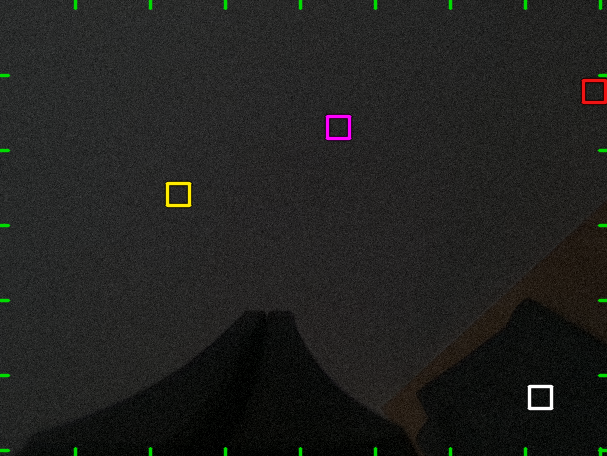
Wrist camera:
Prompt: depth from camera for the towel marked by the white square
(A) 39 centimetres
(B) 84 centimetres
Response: (A)

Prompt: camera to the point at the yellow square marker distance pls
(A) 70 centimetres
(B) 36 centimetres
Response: (B)

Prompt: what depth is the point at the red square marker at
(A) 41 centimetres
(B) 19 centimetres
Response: (A)

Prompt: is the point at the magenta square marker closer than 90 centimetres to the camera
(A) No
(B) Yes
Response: (B)

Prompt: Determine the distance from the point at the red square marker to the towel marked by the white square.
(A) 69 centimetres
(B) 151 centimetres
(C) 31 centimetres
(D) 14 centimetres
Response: (C)

